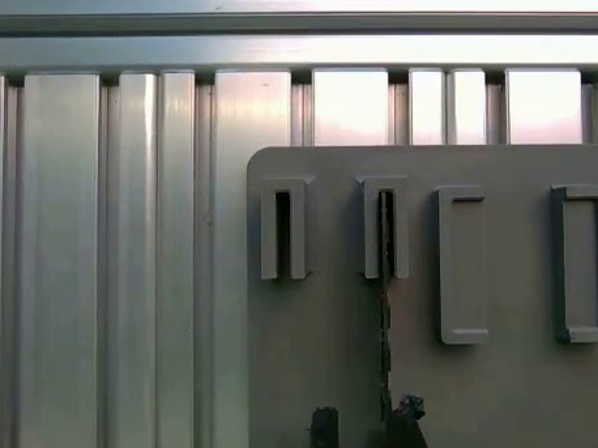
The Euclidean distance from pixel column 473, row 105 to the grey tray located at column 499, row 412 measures 12 cm.
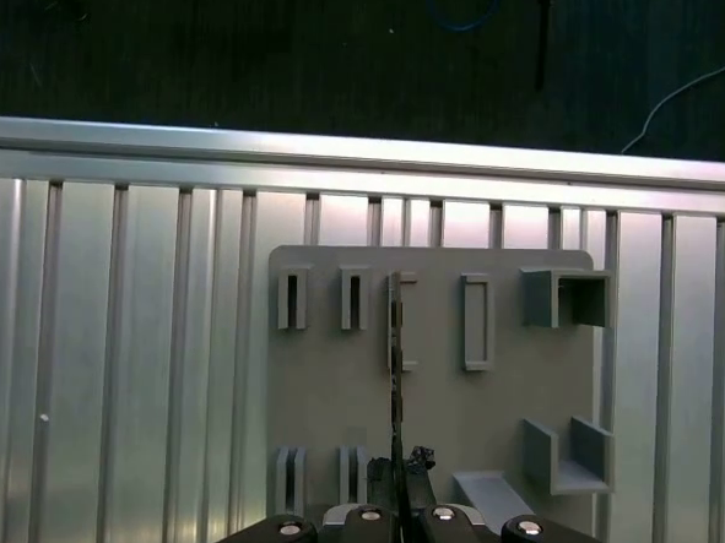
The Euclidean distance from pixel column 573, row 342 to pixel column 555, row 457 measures 8 cm.
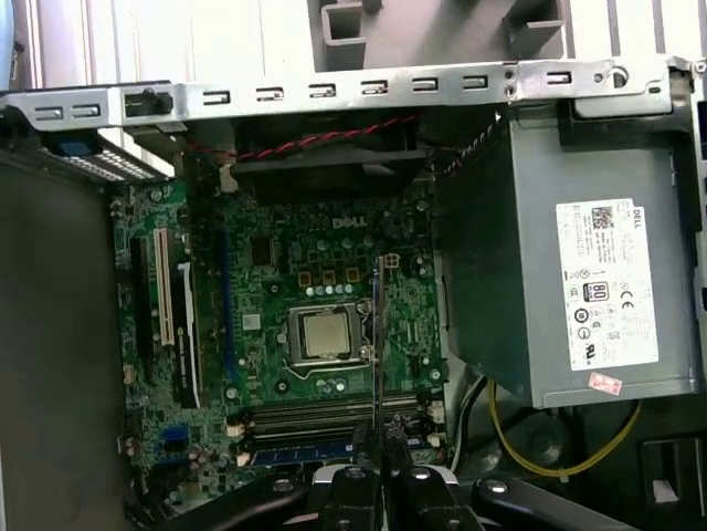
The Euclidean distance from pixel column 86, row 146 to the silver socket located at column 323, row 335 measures 20 cm.
